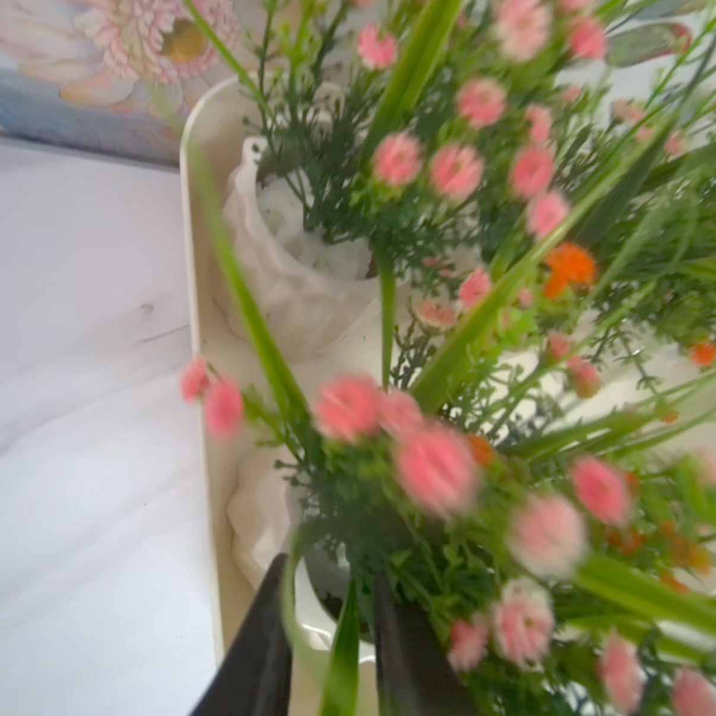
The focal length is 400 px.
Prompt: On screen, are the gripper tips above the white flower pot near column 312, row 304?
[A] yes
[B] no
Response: [B]

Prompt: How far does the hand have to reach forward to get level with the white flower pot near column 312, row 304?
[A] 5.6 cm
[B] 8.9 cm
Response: [B]

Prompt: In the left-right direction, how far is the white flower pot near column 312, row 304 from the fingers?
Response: 1.0 cm to the left

